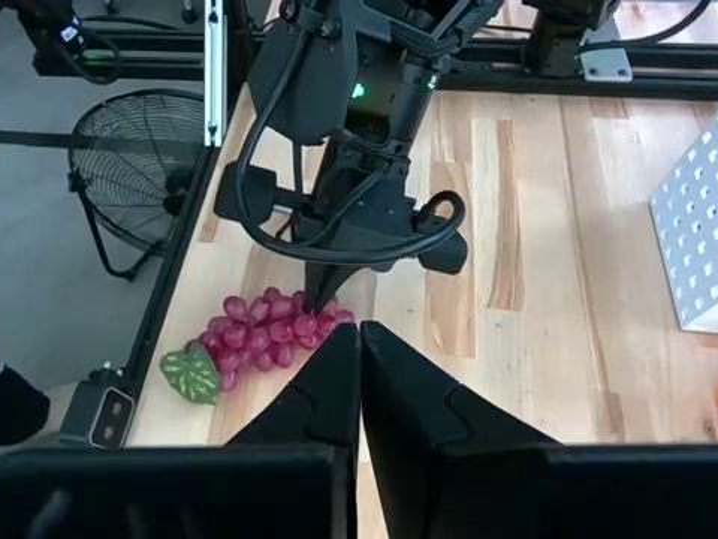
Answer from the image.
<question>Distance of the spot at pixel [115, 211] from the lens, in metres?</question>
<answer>1.272m.</answer>
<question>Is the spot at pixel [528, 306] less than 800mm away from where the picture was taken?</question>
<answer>Yes.</answer>
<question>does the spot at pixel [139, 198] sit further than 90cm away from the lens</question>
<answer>Yes.</answer>
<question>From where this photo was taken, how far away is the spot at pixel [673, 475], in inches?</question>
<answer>Looks like 1.5in.</answer>
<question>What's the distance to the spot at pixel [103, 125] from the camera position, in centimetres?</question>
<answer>I'd estimate 103.5cm.</answer>
